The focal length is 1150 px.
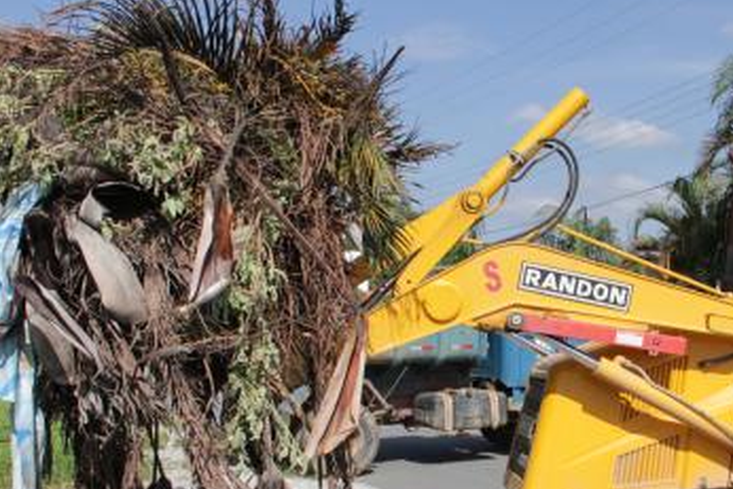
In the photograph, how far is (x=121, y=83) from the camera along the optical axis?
471cm

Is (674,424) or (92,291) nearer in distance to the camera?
(92,291)

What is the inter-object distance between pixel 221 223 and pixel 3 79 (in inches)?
39.6

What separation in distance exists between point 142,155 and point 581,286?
2.15m

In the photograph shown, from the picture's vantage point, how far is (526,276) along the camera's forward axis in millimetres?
5381

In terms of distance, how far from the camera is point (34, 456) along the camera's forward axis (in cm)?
444

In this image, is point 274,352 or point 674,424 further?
point 674,424

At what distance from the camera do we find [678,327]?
18.2ft

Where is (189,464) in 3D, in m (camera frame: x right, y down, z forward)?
(-0.69, 0.86, 4.56)

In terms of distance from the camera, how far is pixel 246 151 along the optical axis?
15.5 feet

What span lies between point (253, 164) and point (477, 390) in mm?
9613

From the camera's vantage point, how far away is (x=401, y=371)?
46.3 feet

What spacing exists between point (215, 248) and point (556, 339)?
185 cm

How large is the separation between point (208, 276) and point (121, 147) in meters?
0.58

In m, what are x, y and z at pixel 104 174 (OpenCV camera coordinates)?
(-0.99, -0.26, 4.58)

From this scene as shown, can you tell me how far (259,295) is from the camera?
4.61 meters

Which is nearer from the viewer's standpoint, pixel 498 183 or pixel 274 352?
pixel 274 352

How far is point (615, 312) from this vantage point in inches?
215

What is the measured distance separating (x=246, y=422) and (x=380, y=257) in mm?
1052

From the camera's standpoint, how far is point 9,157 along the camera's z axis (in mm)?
4659

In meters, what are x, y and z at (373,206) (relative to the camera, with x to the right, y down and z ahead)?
(0.04, -0.16, 5.04)
